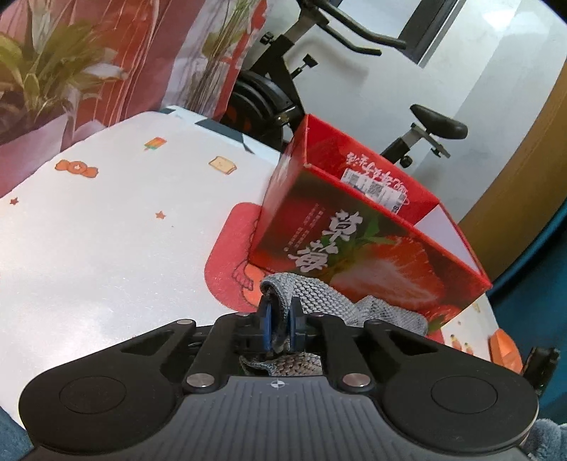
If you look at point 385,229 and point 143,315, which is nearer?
point 143,315

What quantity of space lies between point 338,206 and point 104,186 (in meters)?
0.262

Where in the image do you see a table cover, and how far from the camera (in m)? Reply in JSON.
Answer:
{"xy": [106, 231], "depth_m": 0.224}

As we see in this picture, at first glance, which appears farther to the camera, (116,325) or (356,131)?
(356,131)

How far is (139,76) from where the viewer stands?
1.083ft

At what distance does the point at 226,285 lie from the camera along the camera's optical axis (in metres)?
0.255

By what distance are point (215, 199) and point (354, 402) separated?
0.319m

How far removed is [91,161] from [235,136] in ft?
1.052

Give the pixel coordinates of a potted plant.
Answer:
(43, 71)

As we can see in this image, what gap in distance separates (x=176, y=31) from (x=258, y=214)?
362 millimetres

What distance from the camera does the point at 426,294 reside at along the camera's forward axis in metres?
0.287

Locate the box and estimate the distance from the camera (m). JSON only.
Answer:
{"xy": [301, 220], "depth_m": 0.246}

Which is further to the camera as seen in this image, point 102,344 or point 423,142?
point 423,142

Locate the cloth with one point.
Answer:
(319,294)

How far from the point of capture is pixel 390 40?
0.530m

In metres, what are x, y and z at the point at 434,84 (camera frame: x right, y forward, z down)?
(0.738, 0.932, -0.735)

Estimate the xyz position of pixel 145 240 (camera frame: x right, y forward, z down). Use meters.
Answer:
(-0.133, 0.242, 0.001)

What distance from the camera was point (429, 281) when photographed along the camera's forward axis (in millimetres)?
273

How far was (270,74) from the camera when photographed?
0.822m

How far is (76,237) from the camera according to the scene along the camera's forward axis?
199 millimetres

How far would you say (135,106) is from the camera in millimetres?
381
